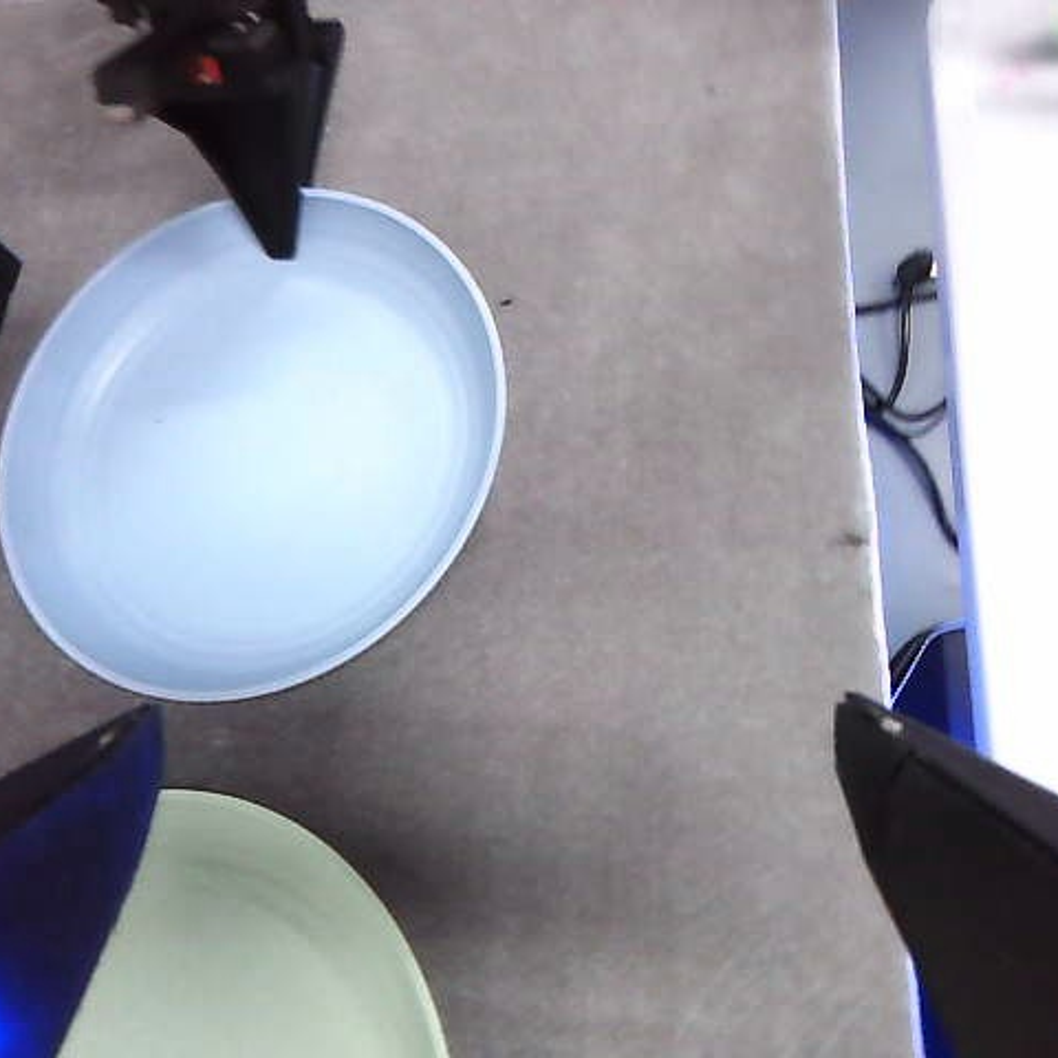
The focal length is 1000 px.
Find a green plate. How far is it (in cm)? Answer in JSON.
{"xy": [254, 937], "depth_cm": 31.9}
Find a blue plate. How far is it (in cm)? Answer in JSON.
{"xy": [245, 439], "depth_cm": 39.5}
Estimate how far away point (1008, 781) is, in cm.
10.5
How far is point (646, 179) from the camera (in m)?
0.40
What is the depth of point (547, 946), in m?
0.30
